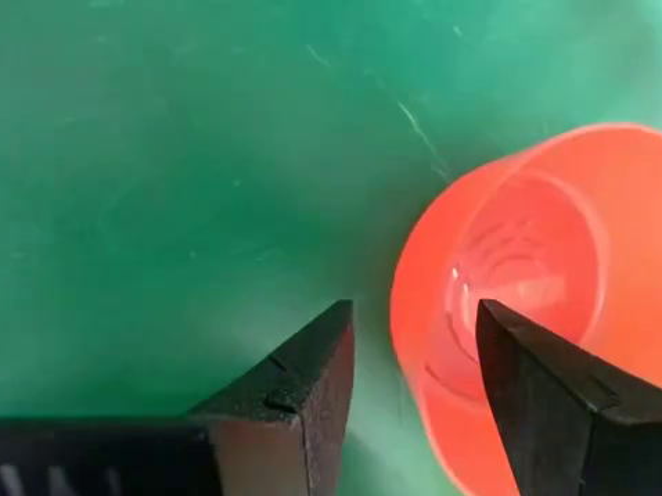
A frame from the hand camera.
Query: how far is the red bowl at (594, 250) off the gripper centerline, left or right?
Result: Right 0.069 metres.
